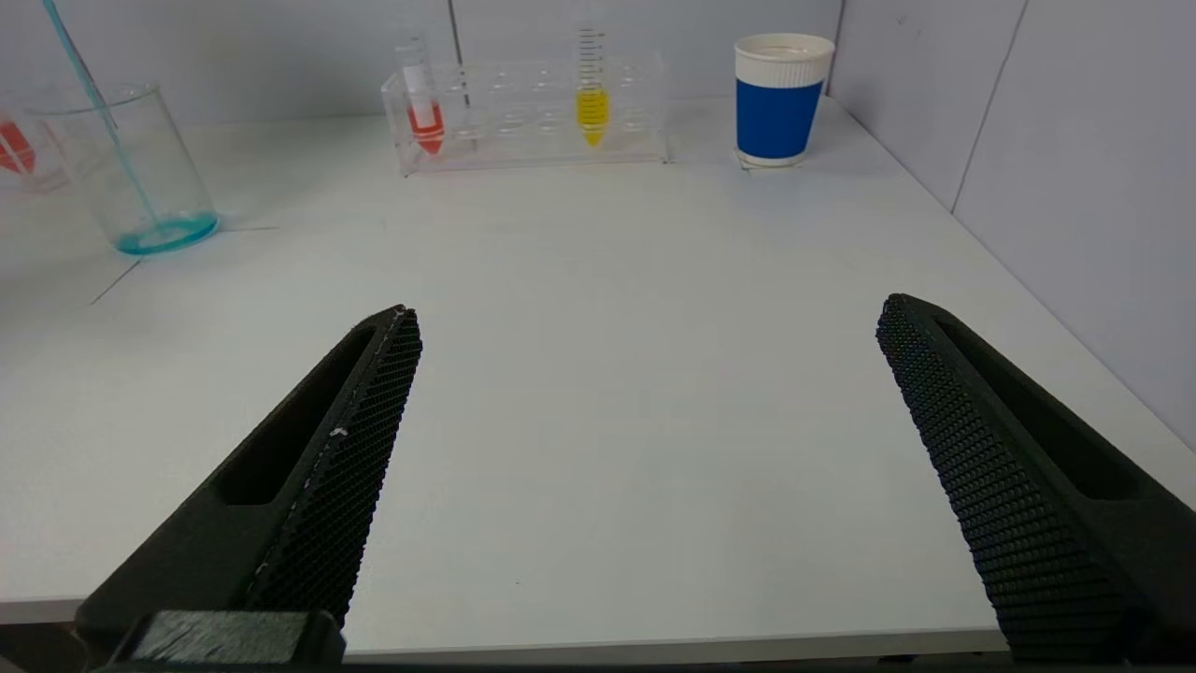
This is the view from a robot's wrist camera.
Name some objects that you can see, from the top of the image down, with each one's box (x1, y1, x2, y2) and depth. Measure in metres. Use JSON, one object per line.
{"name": "test tube", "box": [574, 3, 609, 148], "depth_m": 0.508}
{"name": "test tube", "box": [395, 27, 445, 155], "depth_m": 0.513}
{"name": "blue and white paper cup", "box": [735, 34, 834, 167], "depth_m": 0.465}
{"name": "clear test tube rack", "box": [381, 54, 669, 178], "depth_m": 0.556}
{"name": "clear plastic cup", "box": [24, 85, 219, 255], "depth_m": 0.401}

